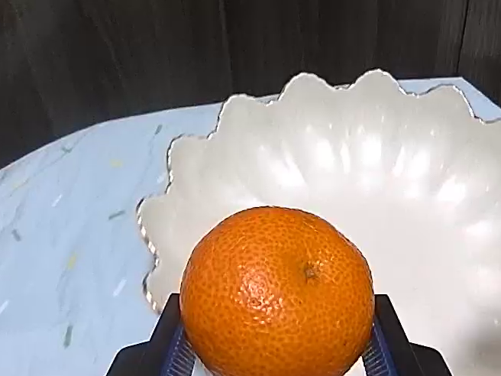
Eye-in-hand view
Let me know whether the orange at column 276, row 293 exceeds 90 mm in width. (Y/N)
N

The orange at column 276, row 293 is how far from the camera (mm)? Leave out the unit.
90

What's the depth to the white scalloped bowl at column 446, row 202 (mm)? Leave out the unit.
348

How far off is the white scalloped bowl at column 446, row 202 from the orange at column 276, row 293 (mm)? Leave out the unit.
290

